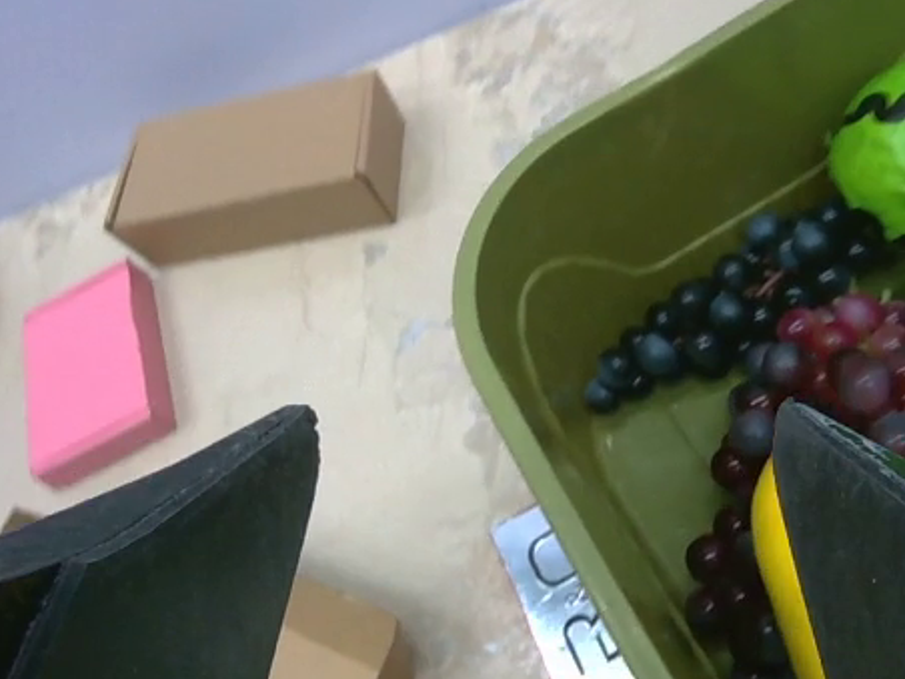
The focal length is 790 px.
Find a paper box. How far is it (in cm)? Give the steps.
Position in the image: (99, 393)
Endpoints: (27, 385), (165, 362)
Size in the image = √((165 - 27)² + (385 - 362)²) = 140 px
Physical size ≈ 8.8 cm
Depth = focal length × physical size / size in the image = 790 × 8.8 / 140 = 49.7 cm
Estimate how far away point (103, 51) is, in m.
0.539
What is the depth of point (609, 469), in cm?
35.7
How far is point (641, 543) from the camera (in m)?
0.336
